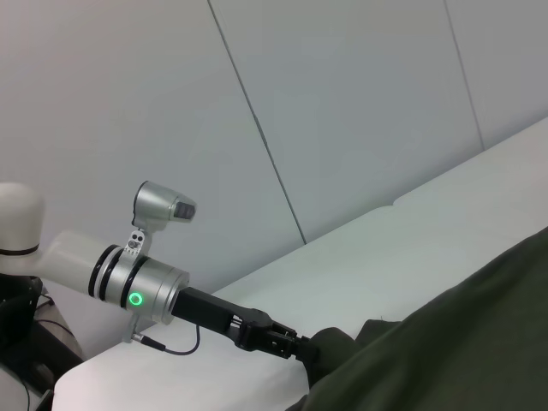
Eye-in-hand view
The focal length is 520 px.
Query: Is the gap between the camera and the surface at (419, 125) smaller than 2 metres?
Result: Yes.
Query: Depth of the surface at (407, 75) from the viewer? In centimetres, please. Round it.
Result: ~89 centimetres.
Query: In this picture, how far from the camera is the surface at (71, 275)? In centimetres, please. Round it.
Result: ~50 centimetres.
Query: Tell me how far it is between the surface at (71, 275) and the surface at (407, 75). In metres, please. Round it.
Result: ~0.64 metres.
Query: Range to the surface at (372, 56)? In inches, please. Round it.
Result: ~34 inches.
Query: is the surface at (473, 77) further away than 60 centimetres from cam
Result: Yes.
